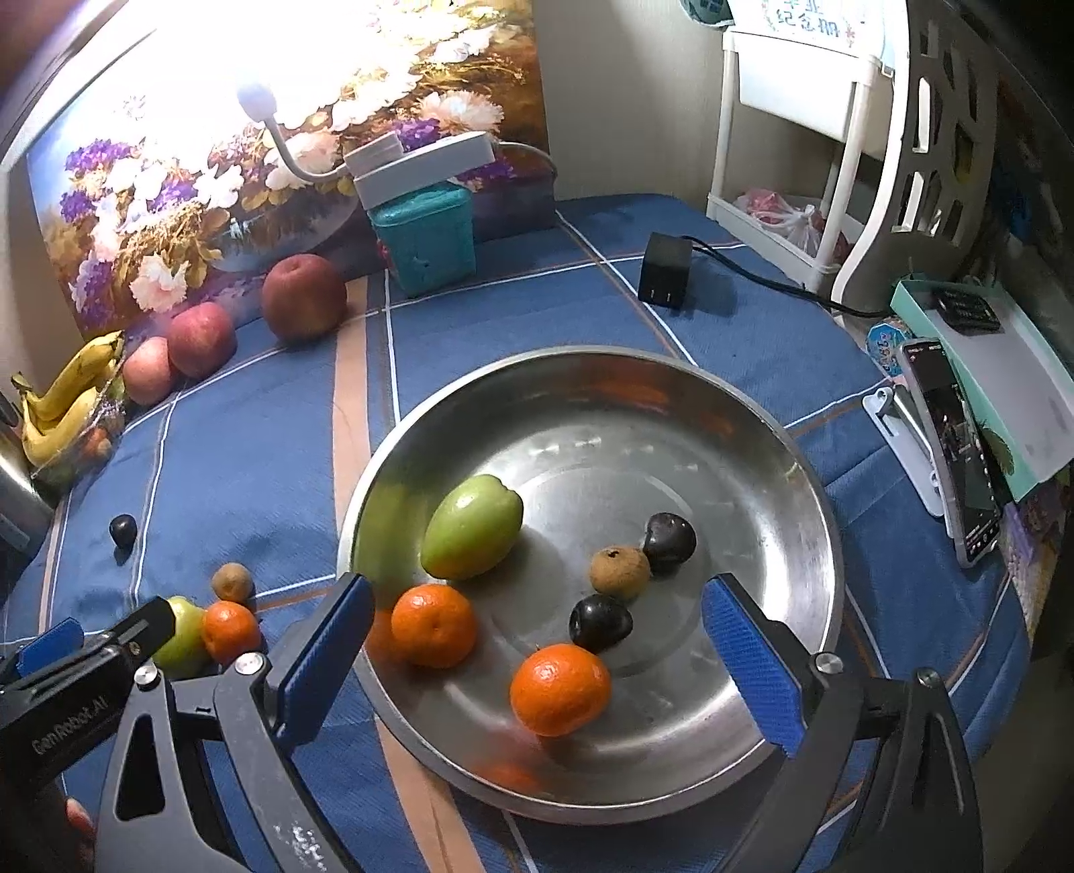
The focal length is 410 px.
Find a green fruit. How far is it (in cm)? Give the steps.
Position in the image: (471, 528)
Endpoints: (437, 506), (505, 558)
Size in the image = sqrt((505 - 437)**2 + (558 - 506)**2) = 86 px
True size ~ 3.8 cm
Depth = focal length * true size / size in the image = 410 * 3.8 / 86 = 18.1 cm
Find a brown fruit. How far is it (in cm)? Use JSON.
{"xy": [620, 571], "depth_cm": 16.8}
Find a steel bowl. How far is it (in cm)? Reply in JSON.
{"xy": [771, 430], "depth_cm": 19.3}
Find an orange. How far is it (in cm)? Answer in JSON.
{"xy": [560, 688], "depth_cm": 13.1}
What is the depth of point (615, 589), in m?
0.169
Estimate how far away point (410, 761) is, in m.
0.142
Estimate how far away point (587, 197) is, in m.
0.453
